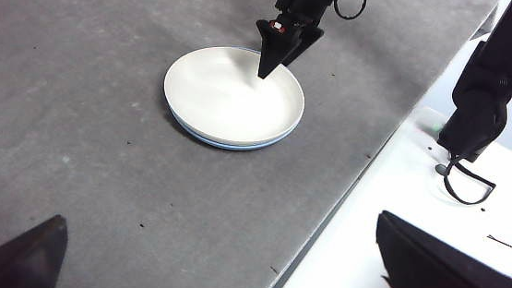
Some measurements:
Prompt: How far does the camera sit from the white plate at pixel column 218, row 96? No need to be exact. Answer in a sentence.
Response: The white plate at pixel column 218, row 96 has a depth from the camera of 62 centimeters.

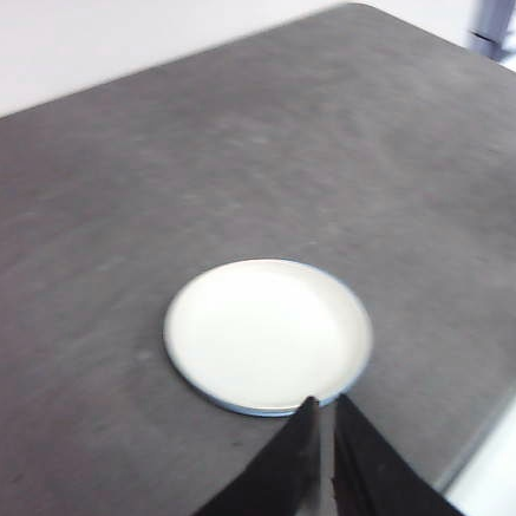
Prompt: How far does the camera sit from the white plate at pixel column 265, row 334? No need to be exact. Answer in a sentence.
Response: The white plate at pixel column 265, row 334 has a depth from the camera of 57 centimeters.

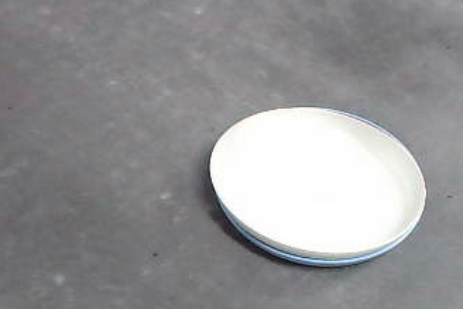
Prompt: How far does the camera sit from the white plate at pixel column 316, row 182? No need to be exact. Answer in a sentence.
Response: The white plate at pixel column 316, row 182 has a depth from the camera of 62 centimeters.

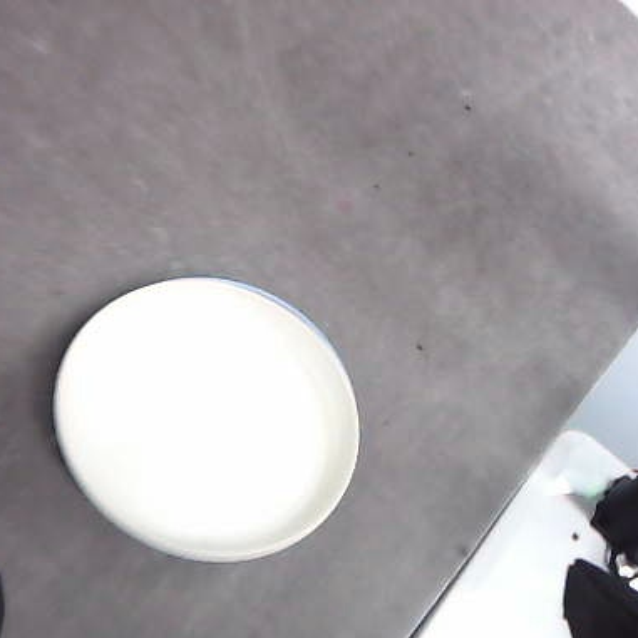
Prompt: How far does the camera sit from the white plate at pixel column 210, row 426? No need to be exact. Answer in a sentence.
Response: The white plate at pixel column 210, row 426 has a depth from the camera of 52 centimeters.

